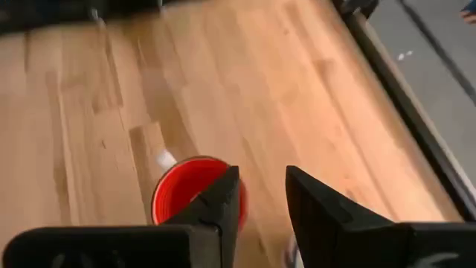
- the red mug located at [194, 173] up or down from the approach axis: down
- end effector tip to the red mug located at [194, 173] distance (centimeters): 14.2
